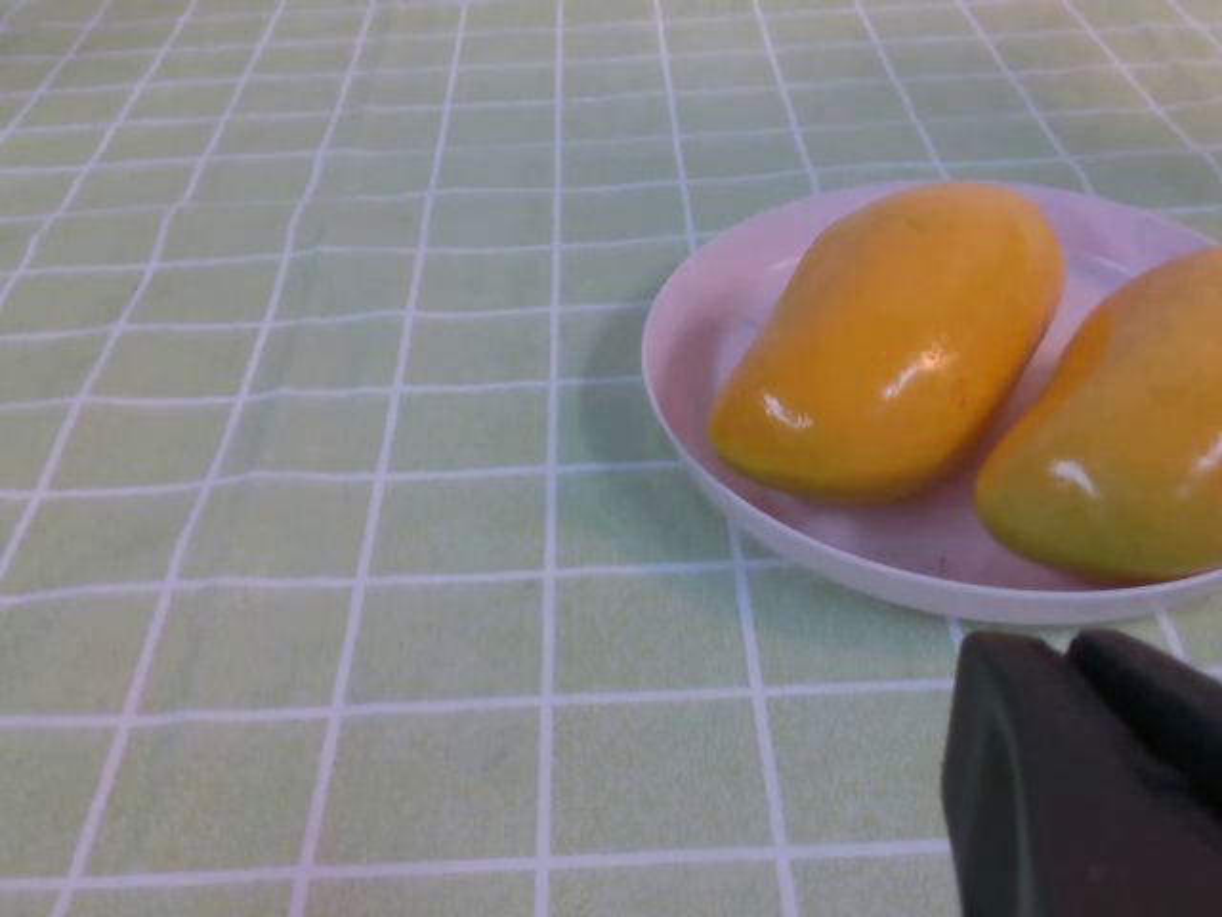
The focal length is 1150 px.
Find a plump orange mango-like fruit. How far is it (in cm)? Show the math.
Pixel: (909, 319)
Edges: (793, 279), (998, 406)
Size in the image = √((998 − 793)² + (406 − 279)²) = 241 px
Real size ≈ 6.3 cm
Distance from the camera = focal length × real size ÷ size in the image = 1150 × 6.3 ÷ 241 = 30.1 cm
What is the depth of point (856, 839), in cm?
23.8
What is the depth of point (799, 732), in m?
0.26
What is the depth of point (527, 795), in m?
0.25
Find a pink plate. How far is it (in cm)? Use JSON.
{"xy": [923, 553], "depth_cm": 29.1}
